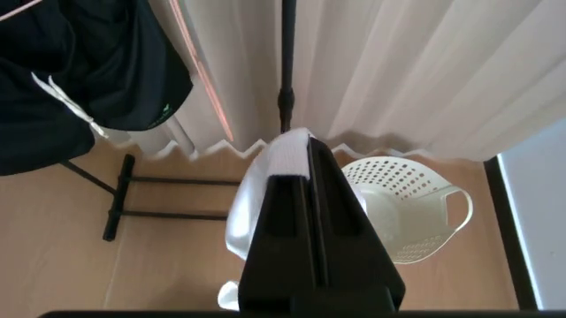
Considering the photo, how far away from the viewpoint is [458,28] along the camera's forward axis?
2.355ft

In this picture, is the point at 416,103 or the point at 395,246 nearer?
the point at 416,103

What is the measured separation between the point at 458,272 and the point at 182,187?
4.271 feet

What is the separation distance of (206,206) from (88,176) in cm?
48.9

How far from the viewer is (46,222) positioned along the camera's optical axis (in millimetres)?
1307

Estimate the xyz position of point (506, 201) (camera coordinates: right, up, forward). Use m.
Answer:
(1.013, -0.197, 1.293)

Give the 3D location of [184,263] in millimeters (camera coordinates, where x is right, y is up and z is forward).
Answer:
(-423, -455, 1238)

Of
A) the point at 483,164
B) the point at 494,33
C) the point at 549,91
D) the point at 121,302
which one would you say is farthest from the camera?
the point at 483,164

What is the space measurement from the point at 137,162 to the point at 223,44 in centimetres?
90.4

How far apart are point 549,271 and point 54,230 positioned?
2.061 meters

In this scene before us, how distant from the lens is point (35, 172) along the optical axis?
1.411 metres

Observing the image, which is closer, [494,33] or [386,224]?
[494,33]

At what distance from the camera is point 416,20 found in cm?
71.1

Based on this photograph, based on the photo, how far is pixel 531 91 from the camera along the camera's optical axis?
0.923 metres

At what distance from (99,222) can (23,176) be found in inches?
19.51

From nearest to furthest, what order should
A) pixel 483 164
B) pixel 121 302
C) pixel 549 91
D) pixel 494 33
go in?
pixel 494 33, pixel 549 91, pixel 121 302, pixel 483 164

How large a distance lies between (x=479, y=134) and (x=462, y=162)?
0.312m

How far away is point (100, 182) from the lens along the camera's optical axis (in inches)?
46.49

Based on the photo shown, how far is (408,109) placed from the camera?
1.064 meters

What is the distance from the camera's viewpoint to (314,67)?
0.955 meters

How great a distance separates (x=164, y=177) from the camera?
4.596ft

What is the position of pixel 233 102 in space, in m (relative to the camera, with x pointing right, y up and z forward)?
(-0.177, 0.207, 1.055)

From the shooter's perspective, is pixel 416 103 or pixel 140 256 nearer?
pixel 416 103
